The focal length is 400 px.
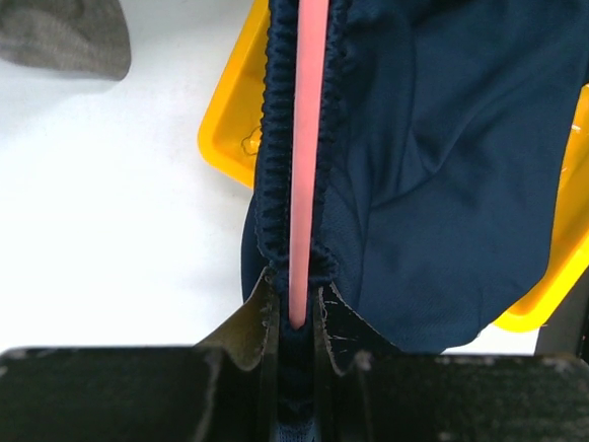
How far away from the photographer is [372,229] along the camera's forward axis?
9.55 inches

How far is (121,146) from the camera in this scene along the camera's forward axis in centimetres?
35.1

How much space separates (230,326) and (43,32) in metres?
0.31

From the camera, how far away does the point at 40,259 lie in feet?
1.28

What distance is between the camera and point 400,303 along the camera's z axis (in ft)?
0.78

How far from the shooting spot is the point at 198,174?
338mm

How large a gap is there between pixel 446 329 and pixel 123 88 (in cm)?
31.7

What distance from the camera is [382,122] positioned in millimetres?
225

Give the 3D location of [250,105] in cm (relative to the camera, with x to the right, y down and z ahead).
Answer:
(-3.1, -8.1, 28.3)

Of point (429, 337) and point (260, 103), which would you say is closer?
point (429, 337)

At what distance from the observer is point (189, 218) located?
345 millimetres

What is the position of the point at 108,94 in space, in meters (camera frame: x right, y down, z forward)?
(-0.160, -0.109, 0.347)

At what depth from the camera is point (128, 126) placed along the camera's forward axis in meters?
0.35

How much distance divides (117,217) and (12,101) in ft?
0.48

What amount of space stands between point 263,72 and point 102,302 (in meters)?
0.26

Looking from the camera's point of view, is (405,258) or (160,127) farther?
(160,127)

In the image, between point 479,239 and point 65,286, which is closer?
point 479,239

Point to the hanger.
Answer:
(307,138)
